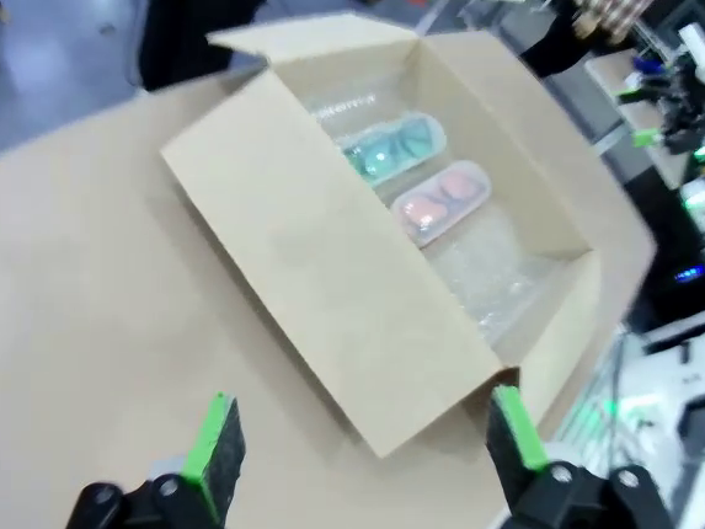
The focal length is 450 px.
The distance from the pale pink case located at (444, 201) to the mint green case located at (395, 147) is 8.7 centimetres.
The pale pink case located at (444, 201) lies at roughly 52.6 centimetres from the camera.
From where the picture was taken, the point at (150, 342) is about 33.6 centimetres away.
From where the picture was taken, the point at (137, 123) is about 41.3 centimetres away.
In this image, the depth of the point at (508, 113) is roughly 73.1 centimetres.
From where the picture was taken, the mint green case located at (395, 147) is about 51.1 centimetres away.
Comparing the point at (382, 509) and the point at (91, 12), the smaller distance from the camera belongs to the point at (382, 509).
